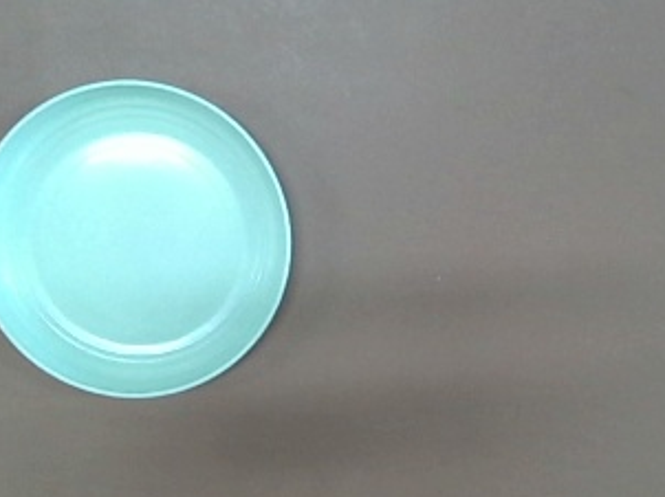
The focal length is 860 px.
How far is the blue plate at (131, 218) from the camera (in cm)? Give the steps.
Actual size ≈ 19.7 cm
Edges: (131, 82), (131, 396)
Size in the image = 396 − 82 = 314 px
Depth = focal length × actual size ÷ size in the image = 860 × 19.7 ÷ 314 = 54.0 cm
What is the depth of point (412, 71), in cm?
53.3
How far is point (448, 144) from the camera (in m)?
0.540
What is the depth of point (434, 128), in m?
0.539
